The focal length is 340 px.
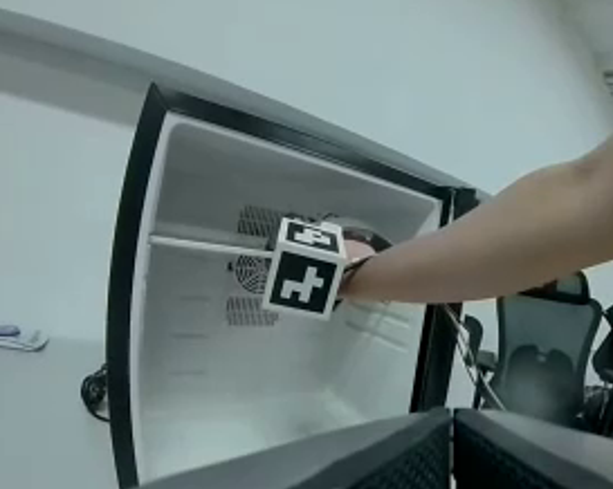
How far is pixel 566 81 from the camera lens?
5.909 ft

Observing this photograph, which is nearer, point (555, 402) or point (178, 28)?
point (178, 28)

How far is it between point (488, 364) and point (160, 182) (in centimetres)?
115.7

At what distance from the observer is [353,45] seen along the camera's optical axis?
112.8 centimetres

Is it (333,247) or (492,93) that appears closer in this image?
(333,247)

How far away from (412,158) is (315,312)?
1.111 m

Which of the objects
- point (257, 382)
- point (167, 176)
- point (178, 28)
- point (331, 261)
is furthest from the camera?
point (178, 28)

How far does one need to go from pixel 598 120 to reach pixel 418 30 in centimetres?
223.1

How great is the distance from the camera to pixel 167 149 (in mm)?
337

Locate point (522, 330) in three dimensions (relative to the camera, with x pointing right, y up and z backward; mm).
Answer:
(958, -420, -1310)

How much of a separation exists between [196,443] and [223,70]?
93.4 cm

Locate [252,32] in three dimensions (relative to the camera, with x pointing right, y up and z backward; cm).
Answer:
(-20.4, 64.1, -99.8)

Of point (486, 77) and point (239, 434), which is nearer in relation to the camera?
point (239, 434)

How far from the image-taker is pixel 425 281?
0.292m

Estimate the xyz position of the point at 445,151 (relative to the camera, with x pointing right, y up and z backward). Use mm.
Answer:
(585, 417, -1361)

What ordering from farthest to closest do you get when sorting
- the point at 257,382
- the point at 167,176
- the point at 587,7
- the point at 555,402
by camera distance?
1. the point at 587,7
2. the point at 555,402
3. the point at 257,382
4. the point at 167,176

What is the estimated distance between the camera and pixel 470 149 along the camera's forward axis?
55.96 inches

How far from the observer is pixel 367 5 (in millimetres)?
1126

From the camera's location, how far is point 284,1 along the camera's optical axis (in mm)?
1013

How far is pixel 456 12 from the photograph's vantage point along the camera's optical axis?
4.284ft

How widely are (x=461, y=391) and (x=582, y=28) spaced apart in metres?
3.099

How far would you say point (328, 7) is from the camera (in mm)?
1073

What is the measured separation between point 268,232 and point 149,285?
19.9cm
